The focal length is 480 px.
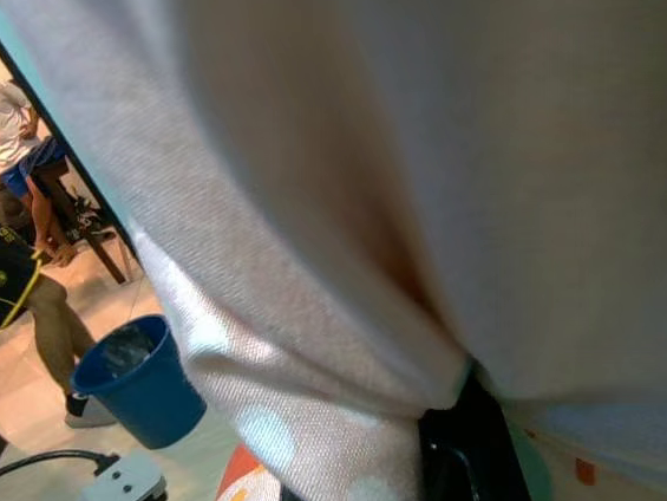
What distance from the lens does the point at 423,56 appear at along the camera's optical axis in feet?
0.199

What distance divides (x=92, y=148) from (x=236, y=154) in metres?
0.022

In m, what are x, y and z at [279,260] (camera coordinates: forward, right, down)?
(0.065, -0.007, 0.001)

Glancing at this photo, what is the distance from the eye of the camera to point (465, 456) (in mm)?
69

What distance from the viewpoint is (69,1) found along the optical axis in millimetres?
60

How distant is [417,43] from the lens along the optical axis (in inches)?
2.38

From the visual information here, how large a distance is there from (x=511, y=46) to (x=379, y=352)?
4.3cm

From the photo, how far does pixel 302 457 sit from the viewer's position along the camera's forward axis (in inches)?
2.70

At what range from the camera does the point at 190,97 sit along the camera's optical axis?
6.1 cm

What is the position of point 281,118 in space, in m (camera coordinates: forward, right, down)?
(0.067, -0.007, -0.019)

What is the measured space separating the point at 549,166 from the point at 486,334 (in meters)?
0.025

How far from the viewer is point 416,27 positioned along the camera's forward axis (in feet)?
0.197

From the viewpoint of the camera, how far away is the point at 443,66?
60 millimetres

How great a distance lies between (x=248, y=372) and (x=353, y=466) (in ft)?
0.064

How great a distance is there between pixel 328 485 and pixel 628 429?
51 mm

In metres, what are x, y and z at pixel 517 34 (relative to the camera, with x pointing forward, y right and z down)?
(0.057, 0.023, -0.026)

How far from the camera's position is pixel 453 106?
6.2 cm
